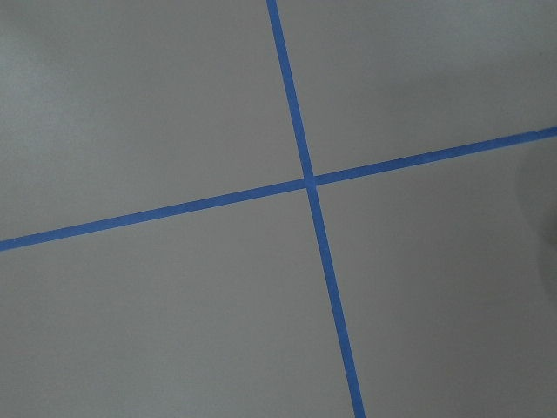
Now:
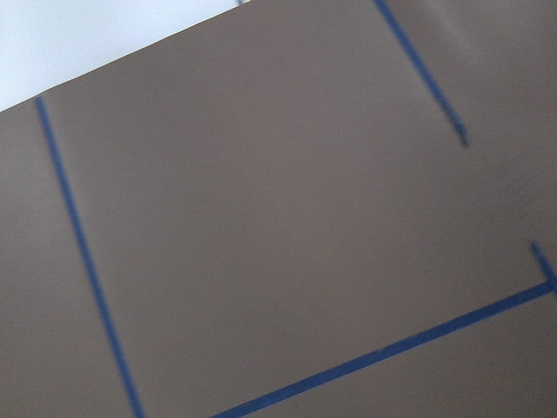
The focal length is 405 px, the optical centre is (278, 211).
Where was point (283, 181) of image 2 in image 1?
out of view
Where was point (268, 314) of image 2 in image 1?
[469, 80]
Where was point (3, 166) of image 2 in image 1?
out of view
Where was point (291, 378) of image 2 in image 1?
[483, 137]
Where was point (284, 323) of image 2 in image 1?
[483, 90]
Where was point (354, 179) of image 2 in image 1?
out of view
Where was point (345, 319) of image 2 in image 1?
[538, 95]
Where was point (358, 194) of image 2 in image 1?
out of view
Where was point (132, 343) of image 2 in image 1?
[336, 86]
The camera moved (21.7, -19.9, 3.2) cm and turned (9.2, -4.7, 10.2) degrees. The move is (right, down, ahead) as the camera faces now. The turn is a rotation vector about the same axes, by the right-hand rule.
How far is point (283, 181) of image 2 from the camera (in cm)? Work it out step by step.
Match in image 1: out of view, so can't triangulate
Depth ≈ 40.8 cm
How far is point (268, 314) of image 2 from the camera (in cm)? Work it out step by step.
Match in image 1: (469, 80)
Lens distortion: small
Without the rotation = (469, 80) rotated by (-9.2, 4.7, -10.2) degrees = (481, 111)
Disparity in x = 481 - 268 = 213 px
Pixels from centre = 481 - 278 = 203 px
Depth = (focal length · move right - pixels from centre · move ahead) / disparity = (405 · 21.7 - 203 · 3.2) / 213 = (8788.5 - 649.6) / 213 = 8138.9 / 213 = 38.2 cm
